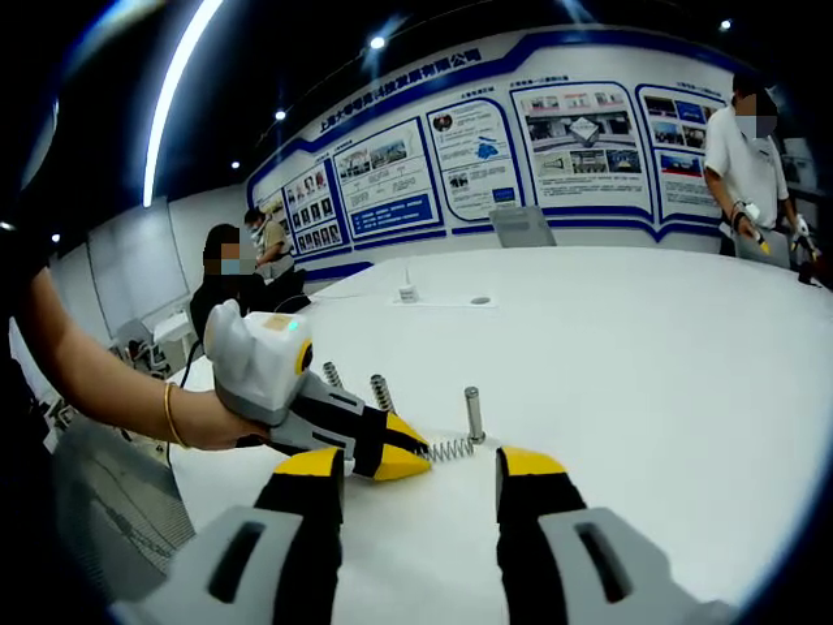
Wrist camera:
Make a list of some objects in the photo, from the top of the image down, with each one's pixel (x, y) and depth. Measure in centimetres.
- gray chair: [523, 225]; 140.6 cm
- metal pin: [329, 371]; 30.9 cm
- metal pin: [379, 387]; 26.0 cm
- metal pin: [477, 434]; 22.6 cm

